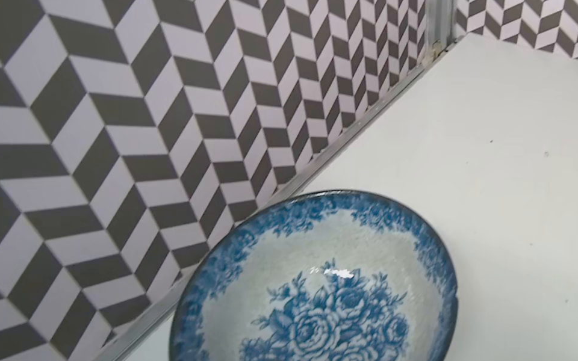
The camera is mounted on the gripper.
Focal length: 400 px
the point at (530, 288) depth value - 223 millimetres.
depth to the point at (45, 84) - 249 millimetres.
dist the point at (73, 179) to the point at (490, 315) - 245 millimetres.
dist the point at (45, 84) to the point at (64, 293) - 117 millimetres.
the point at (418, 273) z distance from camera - 213 millimetres.
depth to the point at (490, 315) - 219 millimetres.
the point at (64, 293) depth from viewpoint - 297 millimetres.
